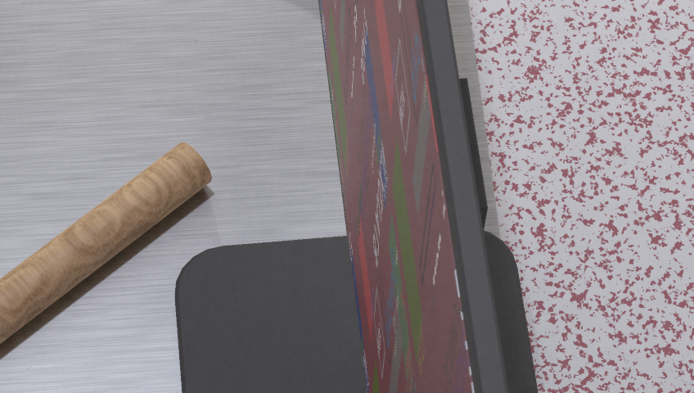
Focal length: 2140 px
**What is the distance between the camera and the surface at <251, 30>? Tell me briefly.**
About 1.134 m.

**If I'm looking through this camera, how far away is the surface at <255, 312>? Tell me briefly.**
Maybe 1.042 m.

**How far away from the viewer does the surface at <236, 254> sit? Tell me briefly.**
1.057 m, roughly.

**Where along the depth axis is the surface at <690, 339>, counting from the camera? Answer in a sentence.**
I'd estimate 1.054 m.

